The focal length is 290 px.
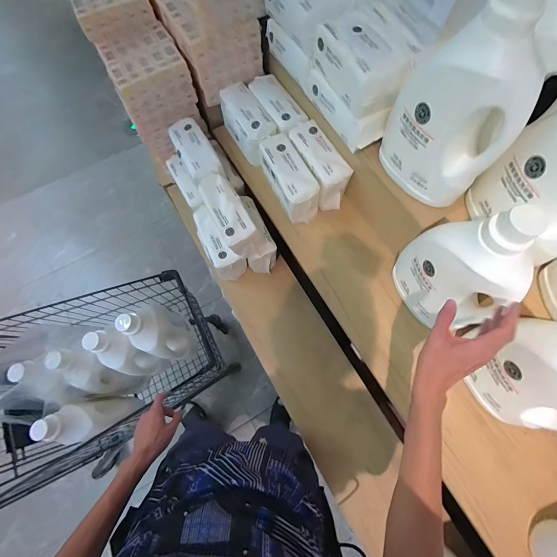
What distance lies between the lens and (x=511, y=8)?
0.339 metres

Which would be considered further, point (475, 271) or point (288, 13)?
point (288, 13)

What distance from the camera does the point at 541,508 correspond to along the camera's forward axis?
52.7 centimetres

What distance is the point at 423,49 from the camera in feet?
1.697

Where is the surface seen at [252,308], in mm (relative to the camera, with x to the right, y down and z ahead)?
(-73, 82, 805)

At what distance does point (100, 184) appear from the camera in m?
1.720

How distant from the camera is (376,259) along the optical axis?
691mm

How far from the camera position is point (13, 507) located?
1.262 metres

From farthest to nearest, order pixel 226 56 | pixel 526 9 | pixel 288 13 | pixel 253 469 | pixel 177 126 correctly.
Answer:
1. pixel 177 126
2. pixel 226 56
3. pixel 288 13
4. pixel 253 469
5. pixel 526 9

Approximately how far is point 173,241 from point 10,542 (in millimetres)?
1536

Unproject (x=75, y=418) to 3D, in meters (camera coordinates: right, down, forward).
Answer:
(-0.521, 0.360, 0.744)

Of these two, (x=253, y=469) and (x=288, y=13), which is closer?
(x=253, y=469)

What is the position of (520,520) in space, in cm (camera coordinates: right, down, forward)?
(43.9, 44.0, 52.5)

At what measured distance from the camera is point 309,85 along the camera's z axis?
628 mm

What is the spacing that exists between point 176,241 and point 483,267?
1.486 metres

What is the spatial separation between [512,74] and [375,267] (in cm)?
40.1

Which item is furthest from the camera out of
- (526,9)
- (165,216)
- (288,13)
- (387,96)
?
(165,216)

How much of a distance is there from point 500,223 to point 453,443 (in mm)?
454

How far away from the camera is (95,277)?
1611mm

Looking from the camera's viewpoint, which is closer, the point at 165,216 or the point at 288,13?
the point at 288,13

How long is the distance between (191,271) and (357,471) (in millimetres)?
1181

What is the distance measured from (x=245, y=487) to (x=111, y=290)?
64.9 cm

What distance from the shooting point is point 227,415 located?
52.58 inches
